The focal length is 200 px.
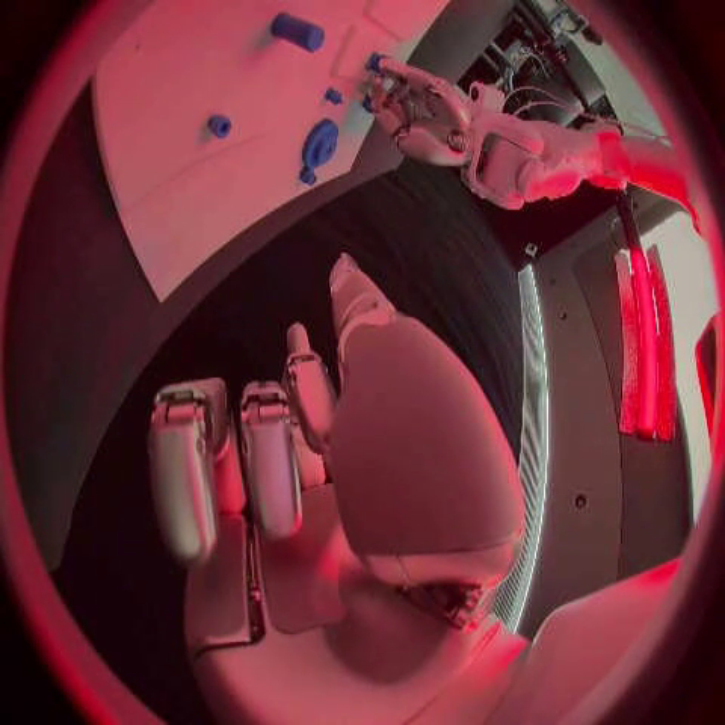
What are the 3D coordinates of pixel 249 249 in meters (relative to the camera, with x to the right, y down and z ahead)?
(-0.169, -0.141, 0.281)

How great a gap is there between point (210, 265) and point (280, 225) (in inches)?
5.54

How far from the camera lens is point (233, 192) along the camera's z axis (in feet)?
0.54

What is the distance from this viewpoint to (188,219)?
0.440 feet

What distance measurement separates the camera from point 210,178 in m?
0.13

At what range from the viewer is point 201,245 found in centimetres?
17.4

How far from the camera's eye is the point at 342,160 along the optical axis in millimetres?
310

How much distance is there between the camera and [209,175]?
124mm

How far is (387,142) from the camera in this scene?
40.0 centimetres

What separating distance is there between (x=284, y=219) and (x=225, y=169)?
0.607 feet

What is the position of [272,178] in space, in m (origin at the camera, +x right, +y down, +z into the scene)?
(-0.105, -0.182, 0.204)

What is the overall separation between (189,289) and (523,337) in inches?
96.69

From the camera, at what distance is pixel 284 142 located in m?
0.17

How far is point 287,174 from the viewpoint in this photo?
22.2 cm

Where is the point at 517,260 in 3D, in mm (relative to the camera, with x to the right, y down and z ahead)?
(2201, -1097, 2143)

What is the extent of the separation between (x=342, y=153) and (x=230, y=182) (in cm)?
22.9

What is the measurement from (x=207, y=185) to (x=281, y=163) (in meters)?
0.10

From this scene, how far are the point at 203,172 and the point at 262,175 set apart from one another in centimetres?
8.4
